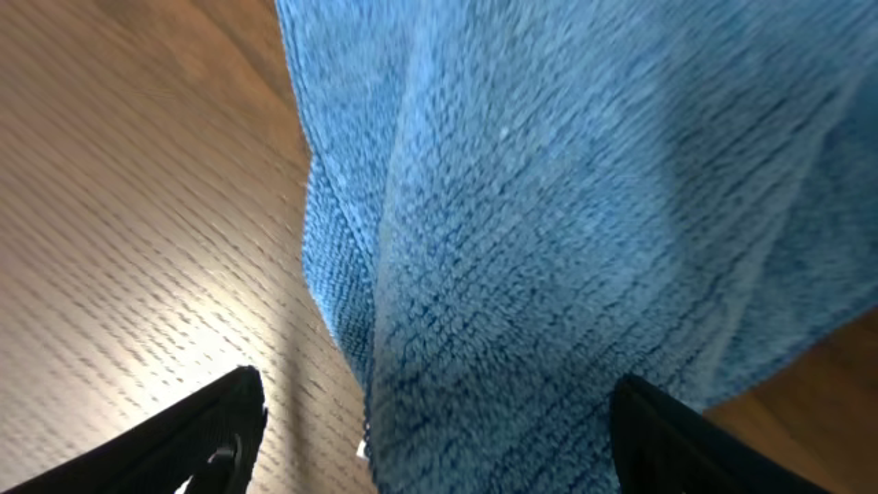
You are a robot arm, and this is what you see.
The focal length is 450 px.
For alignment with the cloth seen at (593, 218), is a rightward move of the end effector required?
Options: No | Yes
Yes
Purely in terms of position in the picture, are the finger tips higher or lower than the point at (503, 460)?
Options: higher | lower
higher
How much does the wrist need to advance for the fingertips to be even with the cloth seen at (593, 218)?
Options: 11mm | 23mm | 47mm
47mm
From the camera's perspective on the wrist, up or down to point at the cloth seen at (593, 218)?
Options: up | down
up
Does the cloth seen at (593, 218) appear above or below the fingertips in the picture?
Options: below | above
above
